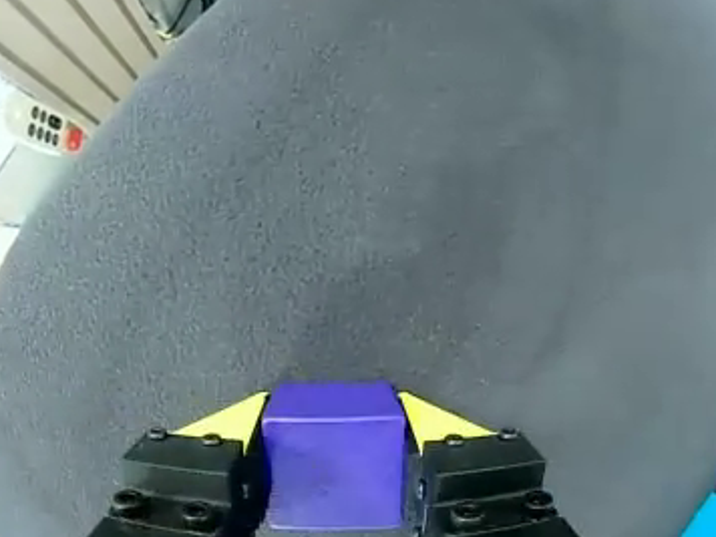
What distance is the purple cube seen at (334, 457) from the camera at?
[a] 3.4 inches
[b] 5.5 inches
[a]
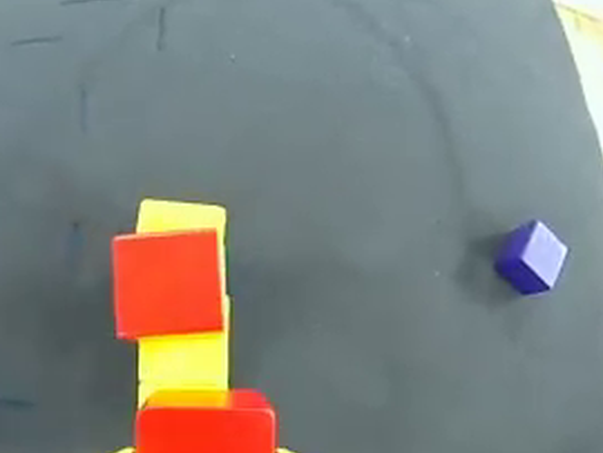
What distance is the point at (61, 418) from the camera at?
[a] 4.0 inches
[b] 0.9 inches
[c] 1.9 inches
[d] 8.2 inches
[d]
